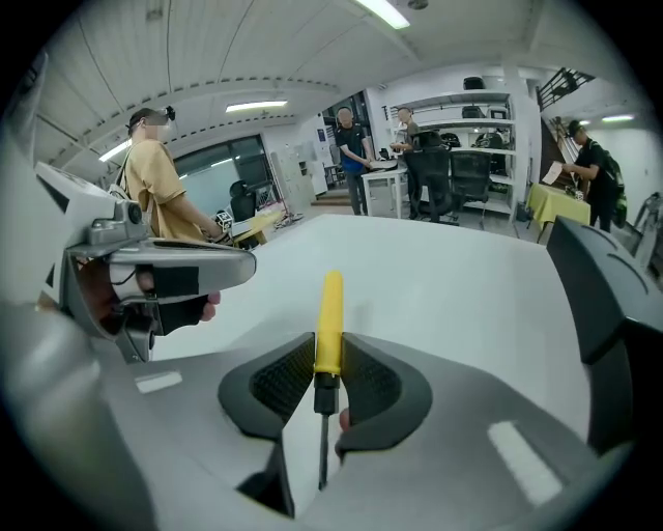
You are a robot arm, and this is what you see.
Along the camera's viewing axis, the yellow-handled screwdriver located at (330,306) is 12.0 cm out.
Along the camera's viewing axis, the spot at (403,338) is 14.3 cm out.
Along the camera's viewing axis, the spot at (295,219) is 361.5 cm out.
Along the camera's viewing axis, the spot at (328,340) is 10.4 cm out.
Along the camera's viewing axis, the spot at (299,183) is 426.4 cm out.
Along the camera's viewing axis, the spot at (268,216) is 122.7 cm out.
